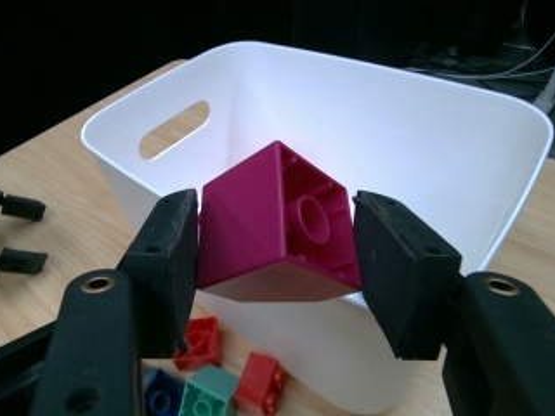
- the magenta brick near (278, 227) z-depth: 9 centimetres
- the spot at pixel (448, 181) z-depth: 29 centimetres
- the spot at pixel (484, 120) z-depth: 25 centimetres
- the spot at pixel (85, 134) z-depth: 25 centimetres
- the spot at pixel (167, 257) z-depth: 7 centimetres
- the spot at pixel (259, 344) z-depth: 26 centimetres
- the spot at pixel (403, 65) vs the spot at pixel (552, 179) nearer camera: the spot at pixel (552, 179)
